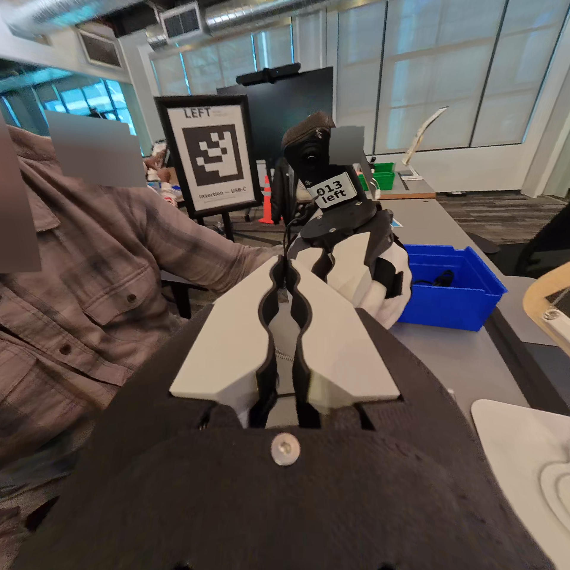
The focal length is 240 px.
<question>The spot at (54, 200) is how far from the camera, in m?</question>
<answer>0.297</answer>
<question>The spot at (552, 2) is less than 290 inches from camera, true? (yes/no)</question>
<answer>yes</answer>
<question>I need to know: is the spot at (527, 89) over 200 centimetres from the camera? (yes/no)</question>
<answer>yes</answer>
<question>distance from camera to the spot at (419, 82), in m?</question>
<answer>3.860</answer>
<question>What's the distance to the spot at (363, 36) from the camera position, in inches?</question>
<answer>149.0</answer>
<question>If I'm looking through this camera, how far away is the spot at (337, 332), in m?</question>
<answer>0.083</answer>
